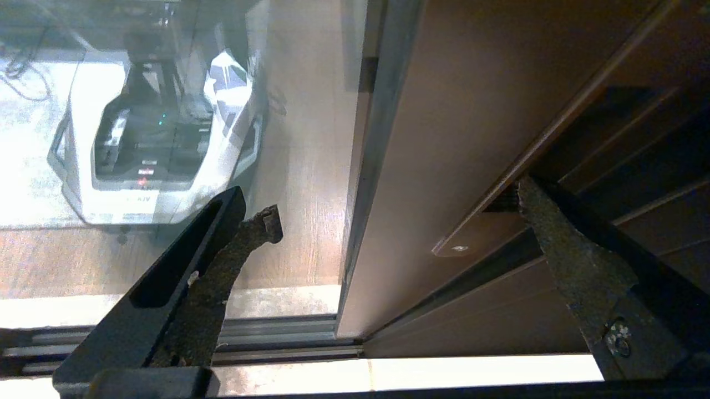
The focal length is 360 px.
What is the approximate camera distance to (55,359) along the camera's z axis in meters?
0.97

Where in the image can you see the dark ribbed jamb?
[638,127]

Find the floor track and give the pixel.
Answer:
(288,354)

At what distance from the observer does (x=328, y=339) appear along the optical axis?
1024 mm

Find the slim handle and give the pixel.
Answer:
[509,177]

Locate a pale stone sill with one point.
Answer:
(471, 371)

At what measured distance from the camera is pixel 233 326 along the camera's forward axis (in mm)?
1026
